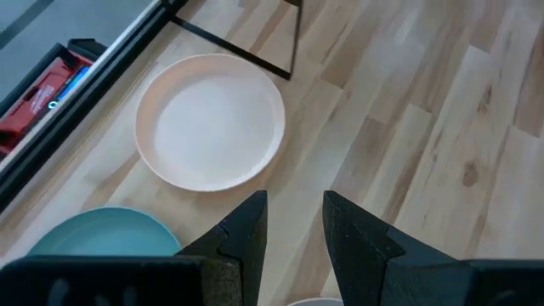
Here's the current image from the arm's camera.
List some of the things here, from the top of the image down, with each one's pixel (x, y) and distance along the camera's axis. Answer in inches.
- red toolbox: [61, 68]; 34.4 in
- pale pink plate: [208, 122]; 14.2 in
- black metal frame: [14, 177]; 12.5 in
- teal plate: [105, 230]; 12.3 in

